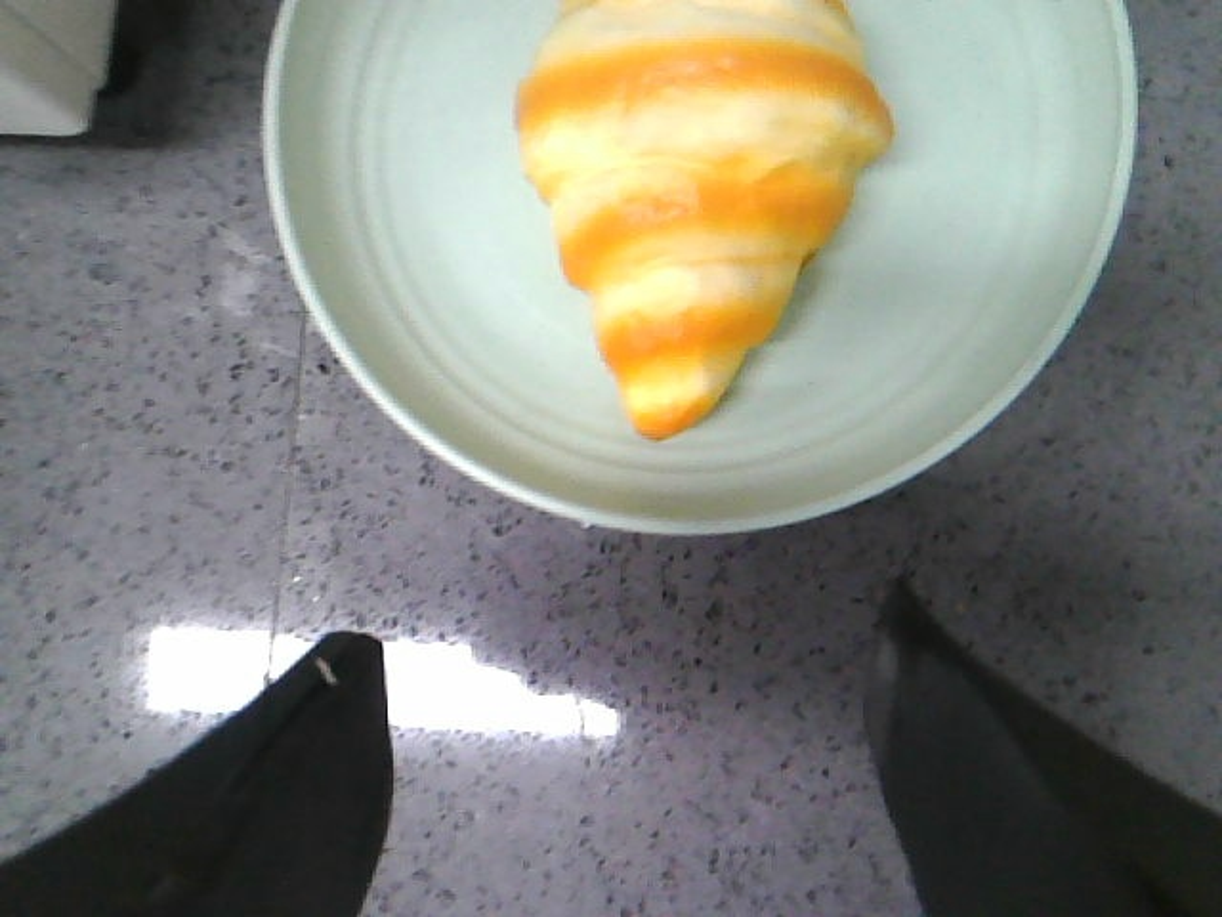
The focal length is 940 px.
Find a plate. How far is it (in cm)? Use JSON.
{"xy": [957, 276], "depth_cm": 22.6}
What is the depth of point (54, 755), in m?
0.236
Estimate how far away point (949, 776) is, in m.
0.092
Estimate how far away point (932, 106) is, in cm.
23.4
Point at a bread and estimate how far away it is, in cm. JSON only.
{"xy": [697, 134], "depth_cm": 19.1}
